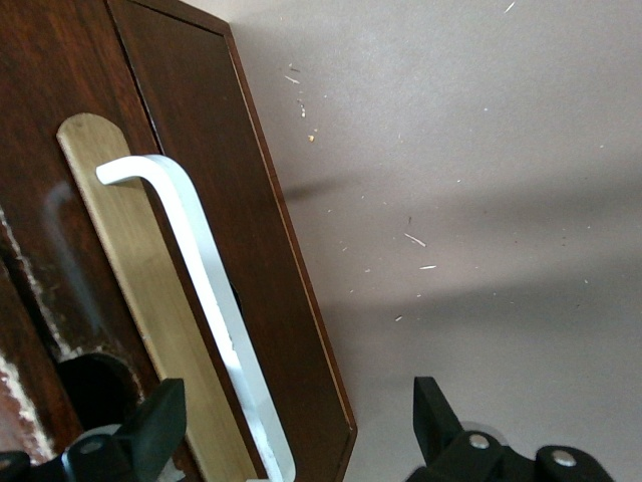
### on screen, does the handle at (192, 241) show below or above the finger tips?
In the photo, the handle at (192, 241) is above the finger tips.

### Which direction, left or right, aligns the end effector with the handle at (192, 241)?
I'd say left.

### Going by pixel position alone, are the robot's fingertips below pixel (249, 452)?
No.

